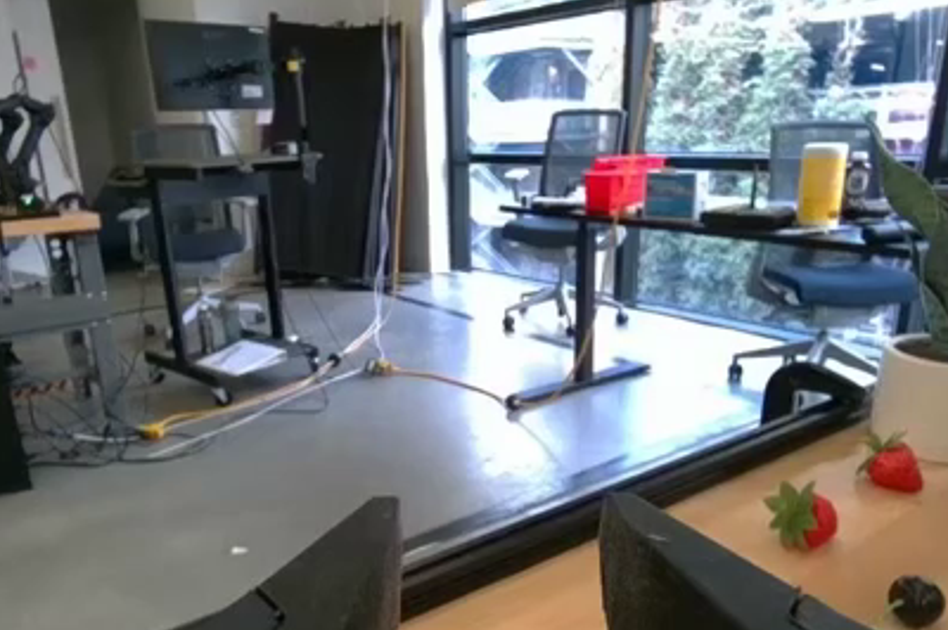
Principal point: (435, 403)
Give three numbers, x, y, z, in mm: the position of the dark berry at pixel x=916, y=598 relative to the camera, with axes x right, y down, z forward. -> (243, 99, 385)
